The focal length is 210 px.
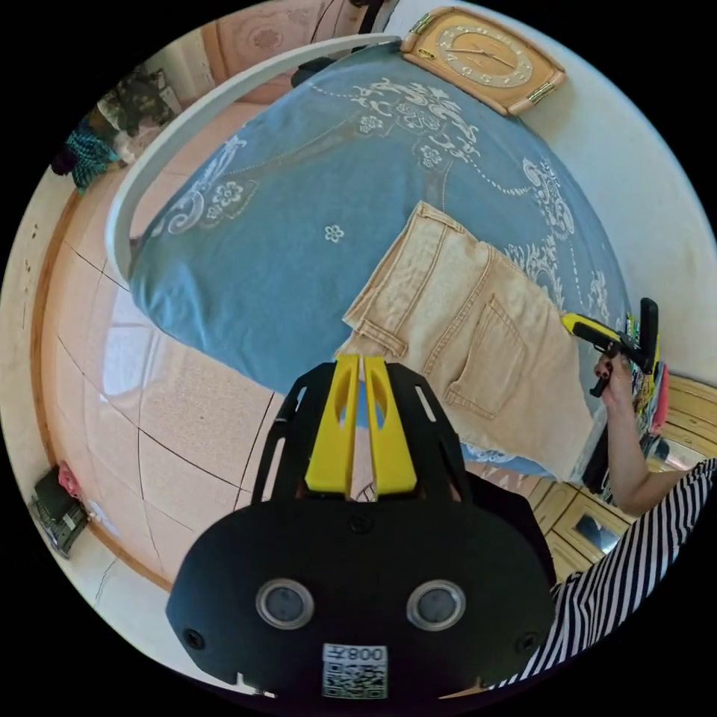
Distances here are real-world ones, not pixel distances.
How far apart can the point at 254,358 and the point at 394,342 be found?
0.574ft

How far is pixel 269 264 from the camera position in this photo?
8.58 inches

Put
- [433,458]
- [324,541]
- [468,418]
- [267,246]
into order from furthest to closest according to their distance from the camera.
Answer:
[468,418] > [267,246] > [433,458] > [324,541]

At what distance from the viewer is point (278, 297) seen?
0.23m

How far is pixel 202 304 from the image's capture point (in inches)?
7.96

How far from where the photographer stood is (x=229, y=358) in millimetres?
236

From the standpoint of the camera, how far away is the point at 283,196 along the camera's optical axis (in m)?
0.21

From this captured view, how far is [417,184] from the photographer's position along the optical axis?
0.24 metres

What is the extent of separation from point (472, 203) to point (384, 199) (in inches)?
6.48

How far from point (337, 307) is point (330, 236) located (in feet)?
0.30

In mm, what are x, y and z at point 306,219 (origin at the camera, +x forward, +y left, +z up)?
(218, 71, 178)

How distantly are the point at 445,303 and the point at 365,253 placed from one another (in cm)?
11.9

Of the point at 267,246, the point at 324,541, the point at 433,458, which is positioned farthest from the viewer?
the point at 267,246

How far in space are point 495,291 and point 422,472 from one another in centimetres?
29.1

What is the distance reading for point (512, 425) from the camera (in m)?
0.33

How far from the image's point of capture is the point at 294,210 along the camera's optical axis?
0.21 meters

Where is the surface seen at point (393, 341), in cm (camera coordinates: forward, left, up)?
(25.4, -3.7, 2.7)

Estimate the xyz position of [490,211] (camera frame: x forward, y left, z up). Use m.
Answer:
(0.272, -0.225, 0.270)

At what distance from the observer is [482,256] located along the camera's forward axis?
0.778ft

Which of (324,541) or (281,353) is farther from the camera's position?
(281,353)

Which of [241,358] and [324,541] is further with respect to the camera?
[241,358]

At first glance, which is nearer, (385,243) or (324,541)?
(324,541)

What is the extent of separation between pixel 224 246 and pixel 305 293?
125mm
